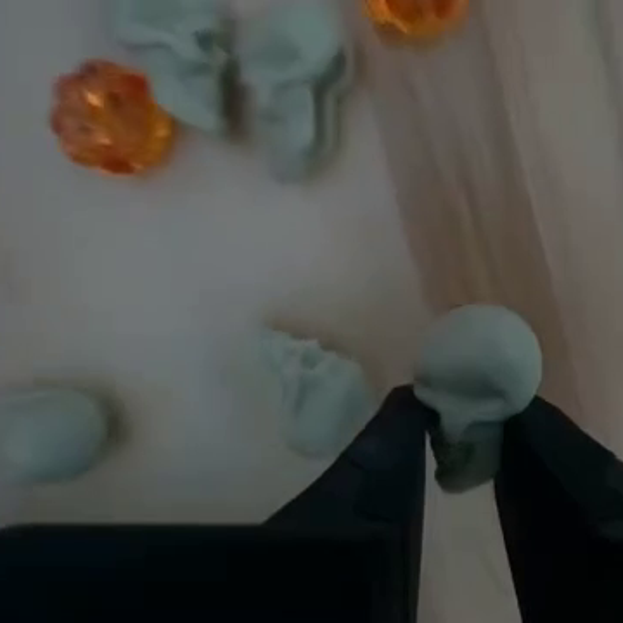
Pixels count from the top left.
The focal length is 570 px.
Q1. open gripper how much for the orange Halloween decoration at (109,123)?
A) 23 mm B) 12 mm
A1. A

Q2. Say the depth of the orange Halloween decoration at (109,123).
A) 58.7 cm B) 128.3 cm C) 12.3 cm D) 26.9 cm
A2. C

